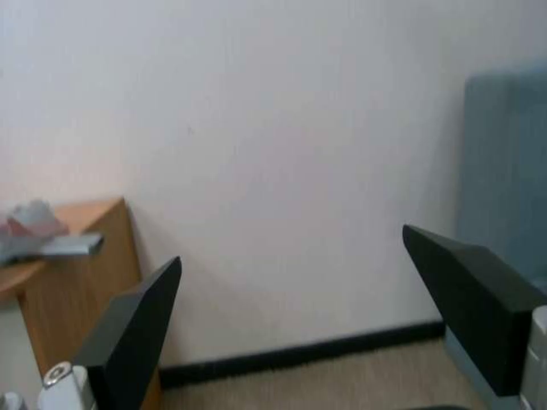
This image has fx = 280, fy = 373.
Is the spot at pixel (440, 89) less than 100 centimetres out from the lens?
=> Yep
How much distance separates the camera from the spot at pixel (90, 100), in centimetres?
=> It's about 61.2 centimetres away.
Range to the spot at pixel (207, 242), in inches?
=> Depth: 27.9 inches.
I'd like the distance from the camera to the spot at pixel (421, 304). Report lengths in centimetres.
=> The spot at pixel (421, 304) sits about 80.5 centimetres away.
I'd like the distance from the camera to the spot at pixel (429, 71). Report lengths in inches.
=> The depth is 25.8 inches.
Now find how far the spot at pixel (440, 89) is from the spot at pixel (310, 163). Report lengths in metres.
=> I'd say 0.342 metres.
